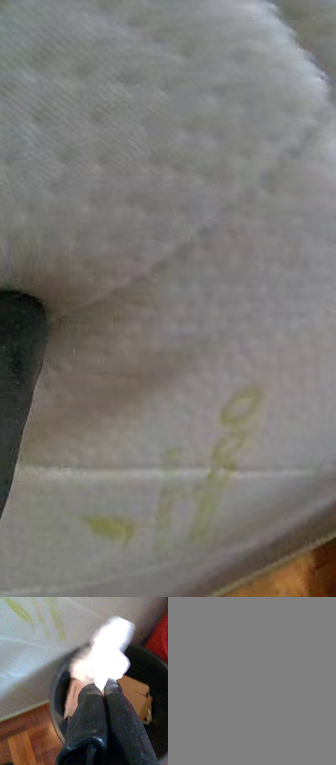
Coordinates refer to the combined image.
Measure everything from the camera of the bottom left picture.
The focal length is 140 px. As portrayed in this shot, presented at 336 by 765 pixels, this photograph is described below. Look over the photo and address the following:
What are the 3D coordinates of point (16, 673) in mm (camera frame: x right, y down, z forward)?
(-153, -18, 329)

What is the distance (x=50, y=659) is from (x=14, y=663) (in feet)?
0.24

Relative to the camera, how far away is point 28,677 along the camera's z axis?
1.214 ft

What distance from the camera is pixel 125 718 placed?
0.06 metres

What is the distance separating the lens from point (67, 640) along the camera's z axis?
0.984ft

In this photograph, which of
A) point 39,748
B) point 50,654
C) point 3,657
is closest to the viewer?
point 3,657

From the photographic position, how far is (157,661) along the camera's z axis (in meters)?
0.35

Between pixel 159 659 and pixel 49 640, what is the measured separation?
27.0 centimetres

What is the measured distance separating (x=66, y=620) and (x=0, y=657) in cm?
13.6

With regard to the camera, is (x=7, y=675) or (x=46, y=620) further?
(x=7, y=675)

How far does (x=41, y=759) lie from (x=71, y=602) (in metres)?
0.55

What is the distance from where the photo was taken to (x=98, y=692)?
0.251ft

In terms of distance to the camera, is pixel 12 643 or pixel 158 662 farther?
pixel 158 662

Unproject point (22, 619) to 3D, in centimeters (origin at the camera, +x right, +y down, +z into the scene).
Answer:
(-9.0, -9.0, 21.1)

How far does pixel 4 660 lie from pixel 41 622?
10.7cm

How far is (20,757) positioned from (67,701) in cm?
35.7

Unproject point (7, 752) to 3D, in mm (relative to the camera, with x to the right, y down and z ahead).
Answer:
(-286, 267, 550)

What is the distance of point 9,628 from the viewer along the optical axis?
0.22 metres

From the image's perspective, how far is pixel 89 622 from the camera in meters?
0.28

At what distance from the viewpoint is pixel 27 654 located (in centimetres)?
28.8

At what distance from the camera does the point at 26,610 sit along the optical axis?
202 mm

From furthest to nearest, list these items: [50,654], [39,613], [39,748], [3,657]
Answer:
[39,748] → [50,654] → [3,657] → [39,613]

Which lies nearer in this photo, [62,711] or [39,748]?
[62,711]
